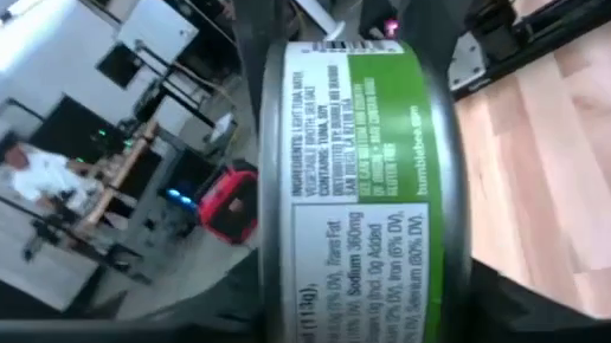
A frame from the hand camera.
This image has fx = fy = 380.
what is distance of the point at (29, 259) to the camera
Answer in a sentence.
In camera coordinates, the point at (29, 259) has a depth of 3.87 m.
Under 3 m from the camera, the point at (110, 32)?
No.
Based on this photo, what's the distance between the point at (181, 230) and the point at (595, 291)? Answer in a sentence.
A string stretched from the point at (181, 230) to the point at (595, 291) would measure 3.84 m.
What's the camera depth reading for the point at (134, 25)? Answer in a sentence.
The camera is separated from the point at (134, 25) by 4.52 m.
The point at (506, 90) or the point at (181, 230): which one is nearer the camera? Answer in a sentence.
The nearer to the camera, of the point at (506, 90) and the point at (181, 230), is the point at (506, 90).
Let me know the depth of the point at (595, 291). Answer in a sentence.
The point at (595, 291) sits 0.29 m from the camera.
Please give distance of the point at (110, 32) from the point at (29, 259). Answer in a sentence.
From the point at (110, 32) to the point at (29, 259) it is 2.60 m.
